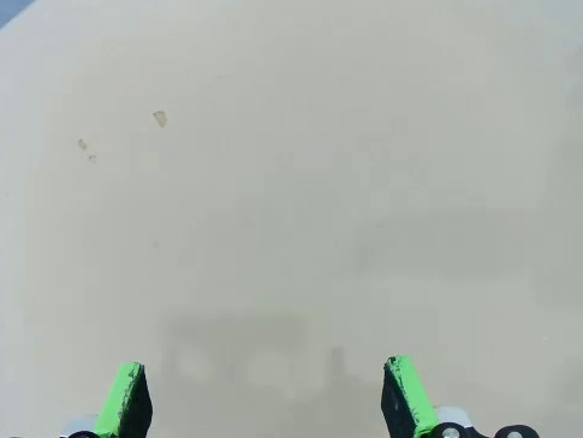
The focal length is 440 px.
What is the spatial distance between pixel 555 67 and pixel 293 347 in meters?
0.277

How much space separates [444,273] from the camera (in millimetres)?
251

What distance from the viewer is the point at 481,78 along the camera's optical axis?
272mm

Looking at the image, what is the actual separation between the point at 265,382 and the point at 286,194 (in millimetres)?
110

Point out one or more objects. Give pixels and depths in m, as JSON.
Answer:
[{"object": "plain tan tabletop", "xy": [274, 157], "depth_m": 0.261}]

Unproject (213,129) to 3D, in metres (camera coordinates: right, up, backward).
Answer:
(-0.048, 0.056, -0.263)

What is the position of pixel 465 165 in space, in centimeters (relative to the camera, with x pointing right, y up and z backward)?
(11.1, 3.5, -26.2)

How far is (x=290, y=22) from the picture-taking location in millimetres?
276

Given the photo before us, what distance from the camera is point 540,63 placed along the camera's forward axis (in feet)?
0.906

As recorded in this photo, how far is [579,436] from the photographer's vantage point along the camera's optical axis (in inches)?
9.22

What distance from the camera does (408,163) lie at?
26.2cm

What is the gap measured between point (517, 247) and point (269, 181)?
0.163 m

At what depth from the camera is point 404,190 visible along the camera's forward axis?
259mm

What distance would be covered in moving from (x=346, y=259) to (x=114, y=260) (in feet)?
0.458

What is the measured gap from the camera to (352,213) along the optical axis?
0.256 m
